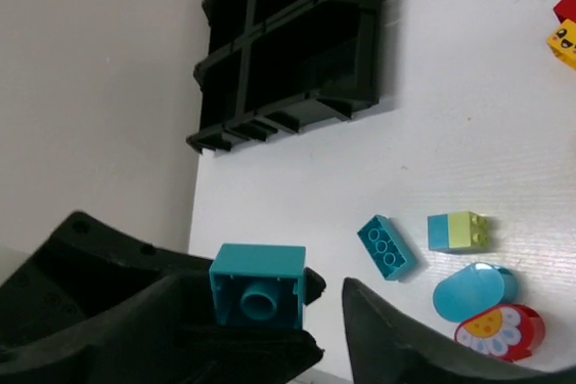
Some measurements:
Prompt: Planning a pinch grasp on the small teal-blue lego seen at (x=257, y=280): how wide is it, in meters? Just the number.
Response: 0.033

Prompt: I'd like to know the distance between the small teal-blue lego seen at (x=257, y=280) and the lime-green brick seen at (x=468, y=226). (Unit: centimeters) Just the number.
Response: 26.4

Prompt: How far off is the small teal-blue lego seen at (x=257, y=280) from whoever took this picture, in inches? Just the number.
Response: 5.6

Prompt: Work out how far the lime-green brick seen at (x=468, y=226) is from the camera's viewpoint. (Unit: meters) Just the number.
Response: 0.342

